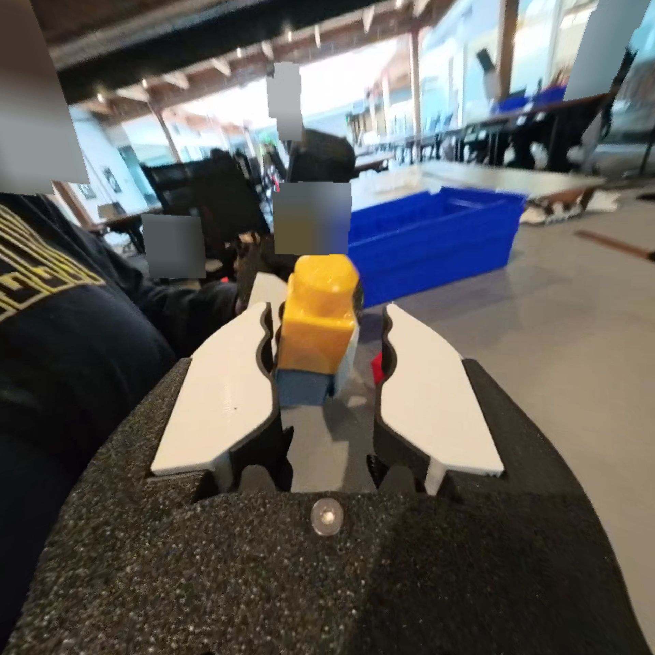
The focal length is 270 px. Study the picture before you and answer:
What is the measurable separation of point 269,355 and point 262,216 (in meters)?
1.534

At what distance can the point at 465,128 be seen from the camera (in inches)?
136.62

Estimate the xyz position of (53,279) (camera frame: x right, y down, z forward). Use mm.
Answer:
(-203, -36, 203)

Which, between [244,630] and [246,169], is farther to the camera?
[246,169]

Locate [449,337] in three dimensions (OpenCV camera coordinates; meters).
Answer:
(0.141, 0.012, 0.319)

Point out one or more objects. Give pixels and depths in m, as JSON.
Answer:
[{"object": "yellow block", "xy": [319, 326], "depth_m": 0.119}, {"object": "blue block", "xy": [303, 388], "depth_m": 0.145}]

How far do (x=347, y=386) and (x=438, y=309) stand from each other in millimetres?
175

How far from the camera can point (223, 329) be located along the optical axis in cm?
10.5

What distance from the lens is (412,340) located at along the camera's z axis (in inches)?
3.90

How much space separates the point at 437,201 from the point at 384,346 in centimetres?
54.5

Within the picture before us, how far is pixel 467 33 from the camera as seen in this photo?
16.247 feet

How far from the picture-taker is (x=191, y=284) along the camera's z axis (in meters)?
1.375

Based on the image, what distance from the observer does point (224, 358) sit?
0.297 feet

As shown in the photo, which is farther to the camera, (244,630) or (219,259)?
(219,259)

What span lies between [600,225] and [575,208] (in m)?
0.064

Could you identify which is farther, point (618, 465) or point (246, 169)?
point (246, 169)

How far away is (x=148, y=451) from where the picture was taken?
0.207 ft

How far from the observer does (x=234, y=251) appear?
50.83 inches
